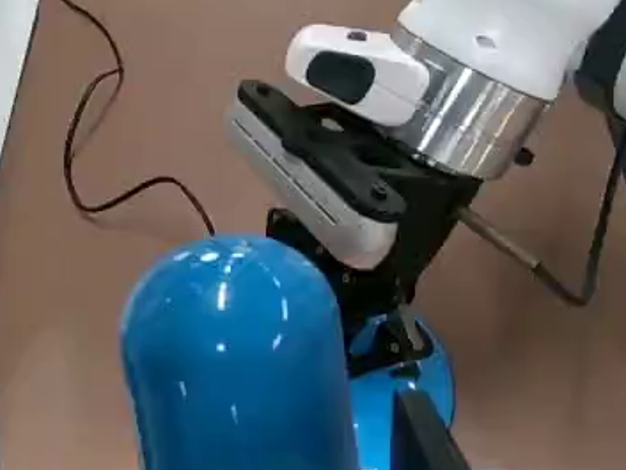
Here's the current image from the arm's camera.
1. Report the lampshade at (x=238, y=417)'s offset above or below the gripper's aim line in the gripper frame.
Down by 0.001 m.
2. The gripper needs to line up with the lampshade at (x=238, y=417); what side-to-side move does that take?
Right by 0.009 m.
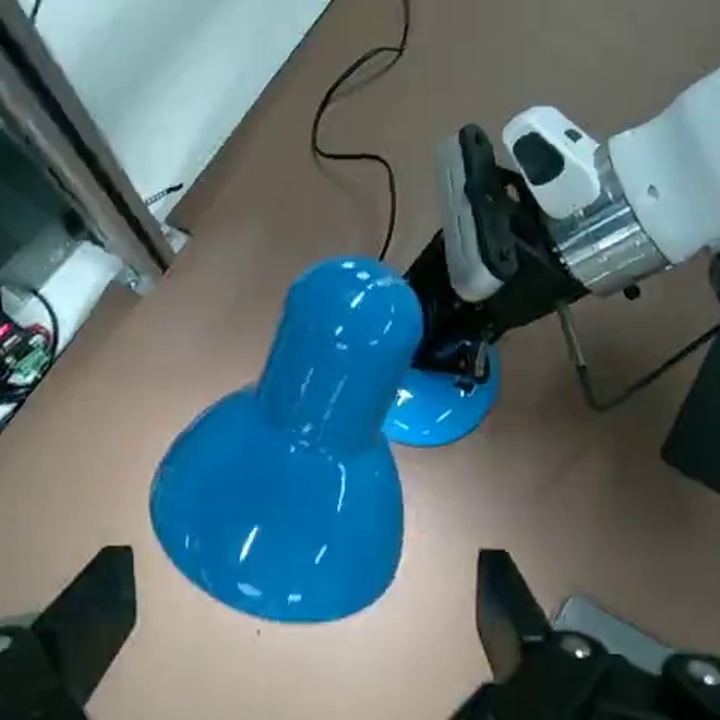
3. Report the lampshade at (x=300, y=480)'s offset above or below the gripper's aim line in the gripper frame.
Up by 0.002 m.
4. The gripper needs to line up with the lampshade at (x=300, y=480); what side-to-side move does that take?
Left by 0.007 m.
